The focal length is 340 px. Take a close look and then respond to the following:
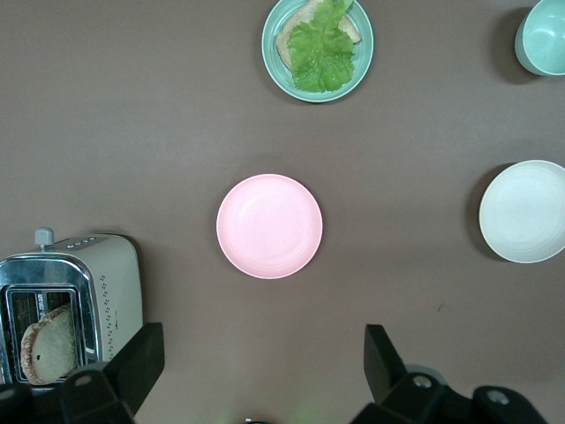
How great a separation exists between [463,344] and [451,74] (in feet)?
1.780

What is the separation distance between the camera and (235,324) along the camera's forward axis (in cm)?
69.7

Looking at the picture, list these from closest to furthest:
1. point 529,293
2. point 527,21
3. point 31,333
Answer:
point 31,333 < point 527,21 < point 529,293

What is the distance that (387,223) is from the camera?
674 mm

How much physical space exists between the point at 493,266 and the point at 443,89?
364mm

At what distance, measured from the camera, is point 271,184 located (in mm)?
649

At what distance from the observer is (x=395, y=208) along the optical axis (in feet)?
2.201

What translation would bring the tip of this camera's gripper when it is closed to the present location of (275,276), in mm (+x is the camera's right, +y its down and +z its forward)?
(-8, 54, 489)

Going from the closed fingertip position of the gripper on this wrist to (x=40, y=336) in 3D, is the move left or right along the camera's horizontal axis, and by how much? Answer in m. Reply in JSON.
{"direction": "left", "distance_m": 0.332}

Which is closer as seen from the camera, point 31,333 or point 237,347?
point 31,333

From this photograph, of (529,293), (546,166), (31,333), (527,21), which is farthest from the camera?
(529,293)

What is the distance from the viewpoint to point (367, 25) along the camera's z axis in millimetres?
614

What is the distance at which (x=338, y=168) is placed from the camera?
66.1 cm

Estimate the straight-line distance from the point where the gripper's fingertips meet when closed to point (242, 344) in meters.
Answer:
0.579

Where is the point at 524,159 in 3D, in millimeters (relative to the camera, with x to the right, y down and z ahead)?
(467, -110, 661)

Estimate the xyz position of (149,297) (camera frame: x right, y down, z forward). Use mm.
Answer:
(-273, 164, 687)

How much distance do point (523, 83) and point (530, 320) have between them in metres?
0.474

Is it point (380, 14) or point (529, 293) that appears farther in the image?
point (529, 293)

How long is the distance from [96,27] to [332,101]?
45.5 centimetres

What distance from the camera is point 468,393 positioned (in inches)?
28.35

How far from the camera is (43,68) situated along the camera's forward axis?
630 millimetres

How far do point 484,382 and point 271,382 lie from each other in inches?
17.72

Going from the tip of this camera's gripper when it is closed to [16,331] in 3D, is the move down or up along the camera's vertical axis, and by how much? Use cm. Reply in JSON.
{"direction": "down", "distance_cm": 11.3}

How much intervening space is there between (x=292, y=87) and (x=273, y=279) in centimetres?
37.0

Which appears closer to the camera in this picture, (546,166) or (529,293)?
(546,166)

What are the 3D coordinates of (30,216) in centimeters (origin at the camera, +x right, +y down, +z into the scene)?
(-49.9, 0.2, 66.3)

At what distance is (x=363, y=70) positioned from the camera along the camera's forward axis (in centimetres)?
62.6
